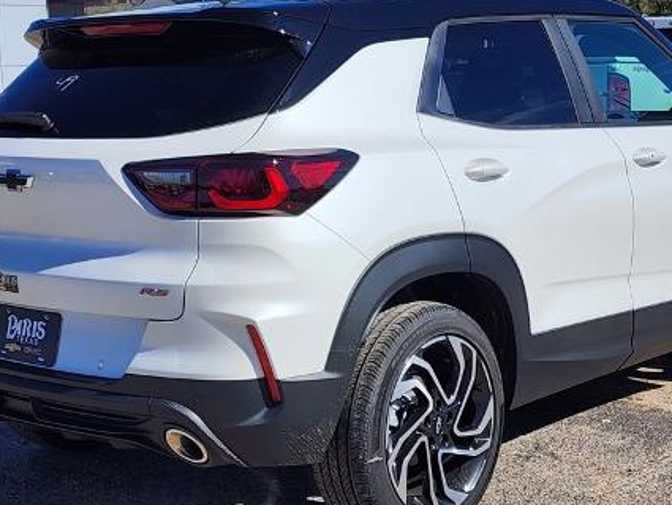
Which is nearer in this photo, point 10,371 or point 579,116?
point 10,371

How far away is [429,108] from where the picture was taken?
3.98 m

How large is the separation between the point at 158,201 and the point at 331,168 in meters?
0.52

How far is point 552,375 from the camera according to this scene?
14.4 feet

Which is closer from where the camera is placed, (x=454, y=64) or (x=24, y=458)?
(x=454, y=64)

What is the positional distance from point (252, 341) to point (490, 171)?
112 centimetres

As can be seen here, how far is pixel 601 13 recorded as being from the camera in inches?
194

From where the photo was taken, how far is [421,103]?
13.0 ft

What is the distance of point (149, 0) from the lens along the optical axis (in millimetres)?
4800

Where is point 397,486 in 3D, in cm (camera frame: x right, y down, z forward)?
(20, 75, 385)

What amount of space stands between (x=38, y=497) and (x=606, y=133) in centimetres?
260

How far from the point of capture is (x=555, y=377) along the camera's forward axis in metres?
4.42

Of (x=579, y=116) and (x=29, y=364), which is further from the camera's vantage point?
(x=579, y=116)

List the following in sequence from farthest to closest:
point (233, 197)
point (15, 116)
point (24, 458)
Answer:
point (24, 458) → point (15, 116) → point (233, 197)

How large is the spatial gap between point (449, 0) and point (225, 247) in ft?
4.61

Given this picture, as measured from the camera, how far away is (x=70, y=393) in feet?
11.9

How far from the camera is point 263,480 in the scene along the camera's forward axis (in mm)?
4700

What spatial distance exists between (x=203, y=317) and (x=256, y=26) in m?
0.96

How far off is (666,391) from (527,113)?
203 centimetres

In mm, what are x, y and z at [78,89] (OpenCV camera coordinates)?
(-862, -545, 4038)

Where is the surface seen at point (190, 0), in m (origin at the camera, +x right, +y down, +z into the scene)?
(-0.55, -0.96, 4.60)

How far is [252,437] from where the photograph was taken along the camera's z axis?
11.5ft

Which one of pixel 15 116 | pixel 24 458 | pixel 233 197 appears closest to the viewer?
pixel 233 197
